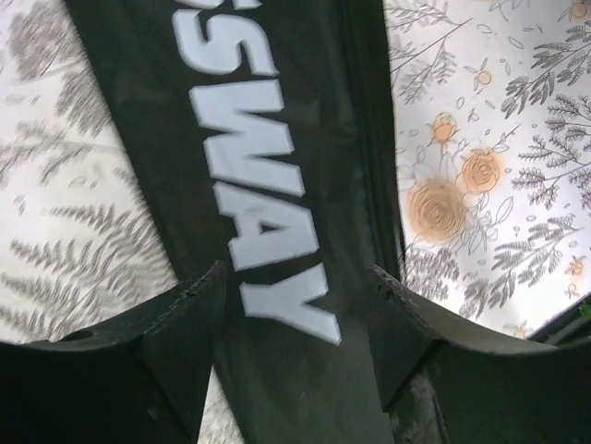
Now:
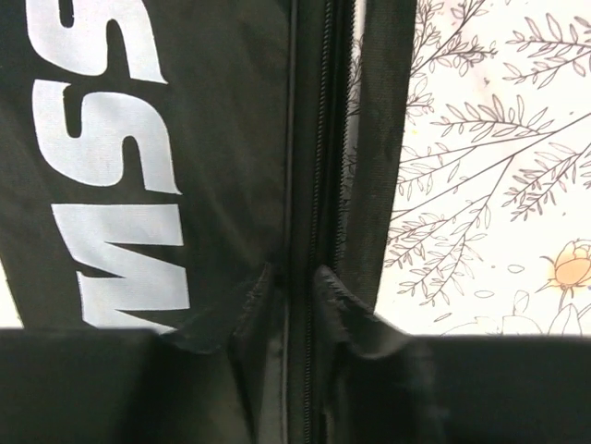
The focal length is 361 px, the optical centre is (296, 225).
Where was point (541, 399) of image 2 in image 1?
on the gripper
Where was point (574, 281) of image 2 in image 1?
[445, 138]
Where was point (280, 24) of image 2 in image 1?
out of view
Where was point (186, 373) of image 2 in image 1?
on the gripper
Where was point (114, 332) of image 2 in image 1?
on the gripper
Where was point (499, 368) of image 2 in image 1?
on the gripper
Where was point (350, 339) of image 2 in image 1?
on the gripper
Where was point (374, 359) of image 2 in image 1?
on the gripper
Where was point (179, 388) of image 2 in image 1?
on the gripper
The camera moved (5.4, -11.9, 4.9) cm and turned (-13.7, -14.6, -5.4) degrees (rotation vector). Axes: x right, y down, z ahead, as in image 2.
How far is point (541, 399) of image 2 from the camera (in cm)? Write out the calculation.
Same point in image 1: it moves with the camera, so can't triangulate
Estimated depth ≈ 3.0 cm
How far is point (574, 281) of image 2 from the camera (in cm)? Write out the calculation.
Same point in image 1: (445, 138)
Lens distortion: small
With the camera's turn undone = (445, 138) rotated by (13.7, 14.6, 5.4) degrees = (607, 38)
Disparity in y = 38 − 281 = -243 px
Pixels from centre = 38 − 225 = -187 px
Depth = (focal length × move down − pixels from centre × move ahead) / disparity = (361 × (-11.9) − (-187) × 4.9) / (-243) = (-4295.9 − (-916.3)) / (-243) = -3379.6 / (-243) = 13.9 cm
